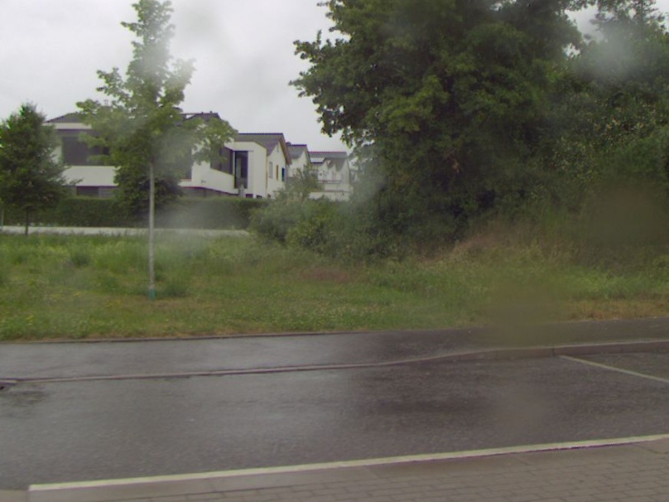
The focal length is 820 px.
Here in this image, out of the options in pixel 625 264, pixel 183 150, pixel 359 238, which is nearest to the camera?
pixel 183 150

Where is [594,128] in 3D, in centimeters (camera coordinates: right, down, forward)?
(666, -301, 2109)

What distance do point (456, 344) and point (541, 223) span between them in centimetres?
895

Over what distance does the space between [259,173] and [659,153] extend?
47241mm

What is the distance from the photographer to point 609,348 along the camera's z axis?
418 inches

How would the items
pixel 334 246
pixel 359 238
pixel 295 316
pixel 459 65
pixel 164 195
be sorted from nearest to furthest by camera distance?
1. pixel 295 316
2. pixel 459 65
3. pixel 359 238
4. pixel 334 246
5. pixel 164 195

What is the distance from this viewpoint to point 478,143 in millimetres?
19441

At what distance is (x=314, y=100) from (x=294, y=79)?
85cm

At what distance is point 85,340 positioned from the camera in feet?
33.8

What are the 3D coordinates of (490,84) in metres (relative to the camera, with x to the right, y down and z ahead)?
(3.71, -3.82, 19.48)

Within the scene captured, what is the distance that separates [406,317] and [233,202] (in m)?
36.4

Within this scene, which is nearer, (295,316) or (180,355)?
(180,355)

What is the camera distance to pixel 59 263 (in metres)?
19.2

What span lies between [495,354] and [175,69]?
7.61 metres

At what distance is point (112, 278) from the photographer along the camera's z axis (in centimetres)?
1687

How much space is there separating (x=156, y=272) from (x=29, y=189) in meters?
18.7

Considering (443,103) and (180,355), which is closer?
(180,355)

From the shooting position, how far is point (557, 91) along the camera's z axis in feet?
75.8

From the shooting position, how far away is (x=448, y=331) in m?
11.5

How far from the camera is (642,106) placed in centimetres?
2071

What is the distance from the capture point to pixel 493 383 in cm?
801

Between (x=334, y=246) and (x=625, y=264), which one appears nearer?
(x=625, y=264)

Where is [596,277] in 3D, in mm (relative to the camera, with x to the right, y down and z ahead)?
(4586, 453, 14550)
